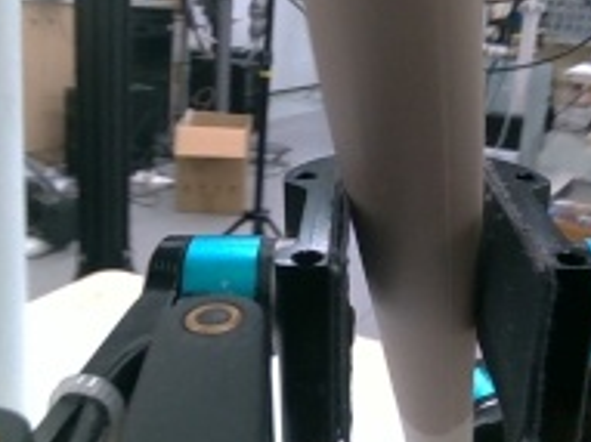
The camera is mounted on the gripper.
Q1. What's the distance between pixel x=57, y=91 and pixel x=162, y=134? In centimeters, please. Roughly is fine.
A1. 51 cm.

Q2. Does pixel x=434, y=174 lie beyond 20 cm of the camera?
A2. No.

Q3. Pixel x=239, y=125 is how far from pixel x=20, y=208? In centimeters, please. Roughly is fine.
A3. 256 cm.

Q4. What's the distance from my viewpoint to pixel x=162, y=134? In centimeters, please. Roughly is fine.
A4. 333 cm.

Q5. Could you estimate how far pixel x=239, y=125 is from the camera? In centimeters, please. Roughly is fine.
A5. 282 cm.

